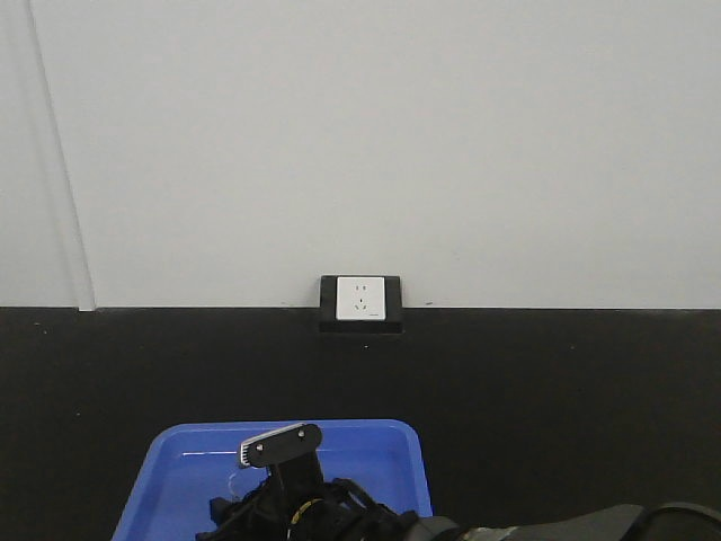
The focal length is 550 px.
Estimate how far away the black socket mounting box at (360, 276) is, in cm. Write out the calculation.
Physical size ≈ 15.0 cm
Opposite edges: (319, 276), (400, 275)
Apparent size = √((400 - 319)² + (276 - 275)²) = 81 px
Depth = focal length × physical size / apparent size = 550 × 15.0 / 81 = 101.9 cm
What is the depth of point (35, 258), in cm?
100.9
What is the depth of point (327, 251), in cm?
100.5
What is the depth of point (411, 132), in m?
0.916
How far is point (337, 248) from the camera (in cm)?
100.5
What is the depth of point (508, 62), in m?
0.875
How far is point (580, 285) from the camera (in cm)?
104.6
